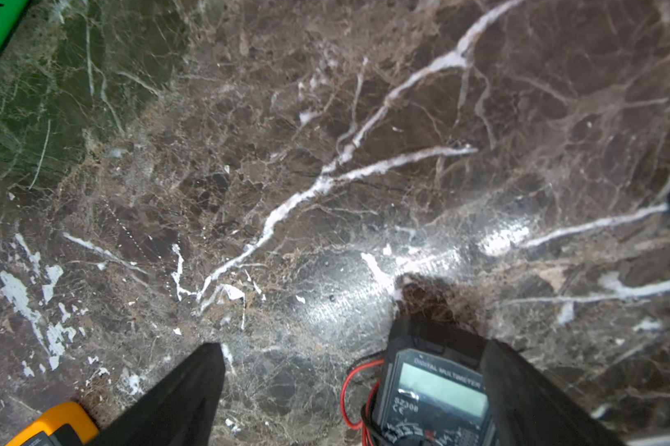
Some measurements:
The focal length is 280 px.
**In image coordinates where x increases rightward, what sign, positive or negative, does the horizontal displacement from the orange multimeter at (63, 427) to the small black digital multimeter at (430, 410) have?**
Positive.

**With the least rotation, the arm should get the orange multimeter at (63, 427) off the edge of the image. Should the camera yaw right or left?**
Right.

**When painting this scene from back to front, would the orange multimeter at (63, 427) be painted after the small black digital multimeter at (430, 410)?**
No.

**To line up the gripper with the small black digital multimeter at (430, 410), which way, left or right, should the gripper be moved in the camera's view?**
Right.

